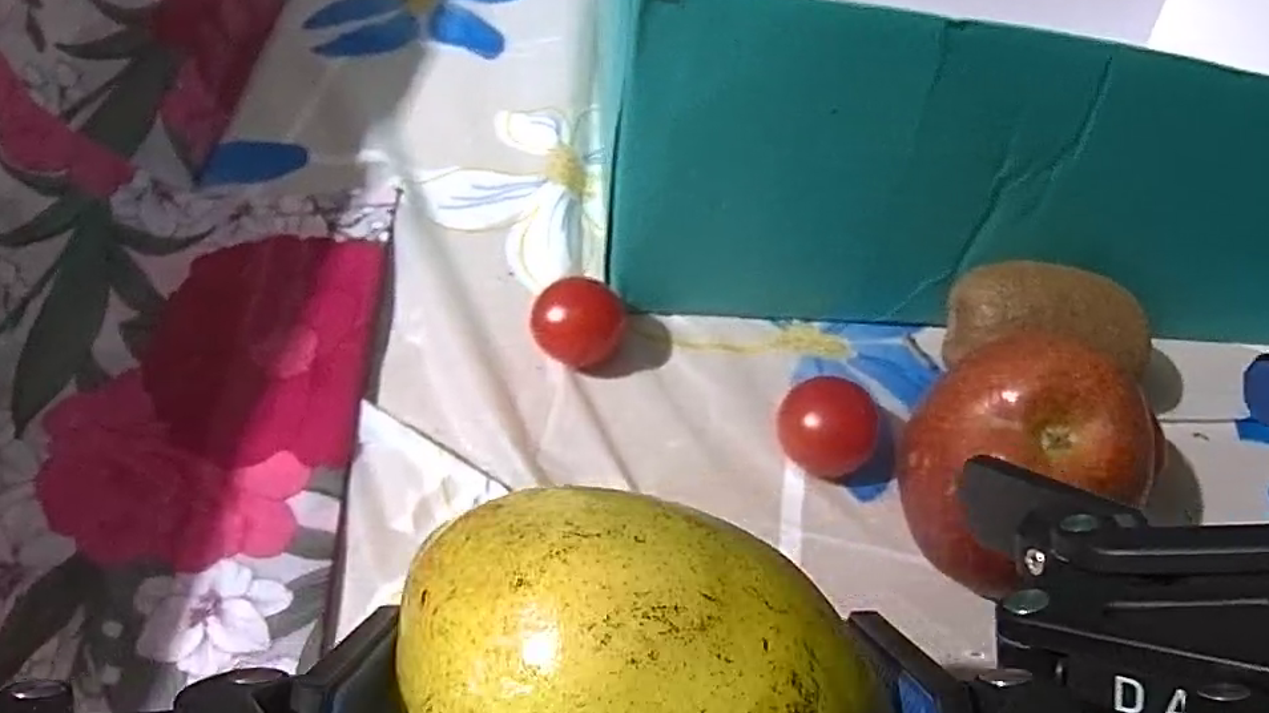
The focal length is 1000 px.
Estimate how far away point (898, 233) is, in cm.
27.5
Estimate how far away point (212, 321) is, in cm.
28.5
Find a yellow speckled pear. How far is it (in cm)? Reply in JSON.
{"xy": [640, 707], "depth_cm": 10.0}
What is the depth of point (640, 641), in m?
0.102
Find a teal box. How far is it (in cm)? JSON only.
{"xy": [981, 45], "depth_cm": 22.6}
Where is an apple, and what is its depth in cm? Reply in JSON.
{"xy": [1039, 401], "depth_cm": 22.1}
